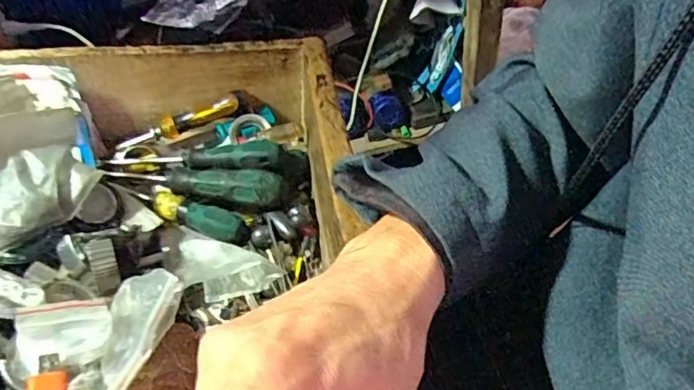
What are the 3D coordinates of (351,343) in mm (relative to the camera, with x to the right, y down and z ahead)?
(2, 56, 217)

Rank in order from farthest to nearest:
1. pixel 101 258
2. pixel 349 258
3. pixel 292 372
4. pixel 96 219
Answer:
pixel 96 219 → pixel 101 258 → pixel 349 258 → pixel 292 372

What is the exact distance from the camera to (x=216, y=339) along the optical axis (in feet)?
0.727

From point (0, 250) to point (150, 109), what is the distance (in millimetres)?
175

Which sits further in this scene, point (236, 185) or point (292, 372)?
point (236, 185)

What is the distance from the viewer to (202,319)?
0.416 metres

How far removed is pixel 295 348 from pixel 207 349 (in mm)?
41

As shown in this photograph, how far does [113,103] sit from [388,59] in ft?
1.291

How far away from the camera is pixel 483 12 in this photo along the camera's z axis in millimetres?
645

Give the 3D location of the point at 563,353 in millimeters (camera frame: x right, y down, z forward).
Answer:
(109, 80, 289)

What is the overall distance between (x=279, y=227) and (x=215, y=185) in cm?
6.0

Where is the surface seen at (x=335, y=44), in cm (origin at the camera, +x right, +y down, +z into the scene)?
(-1.6, -21.4, 81.5)

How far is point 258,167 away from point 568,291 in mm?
254

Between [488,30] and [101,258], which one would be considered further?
[488,30]

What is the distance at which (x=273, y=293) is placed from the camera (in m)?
0.429

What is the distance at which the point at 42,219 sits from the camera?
390mm

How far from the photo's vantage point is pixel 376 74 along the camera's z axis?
2.528 feet

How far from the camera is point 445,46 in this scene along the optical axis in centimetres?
75.7

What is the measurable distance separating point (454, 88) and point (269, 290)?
1.506 feet

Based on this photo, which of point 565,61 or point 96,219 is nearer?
point 565,61

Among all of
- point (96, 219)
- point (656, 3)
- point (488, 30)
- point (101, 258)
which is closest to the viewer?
point (656, 3)

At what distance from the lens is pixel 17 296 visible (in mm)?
348

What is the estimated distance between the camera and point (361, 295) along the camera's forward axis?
0.781ft
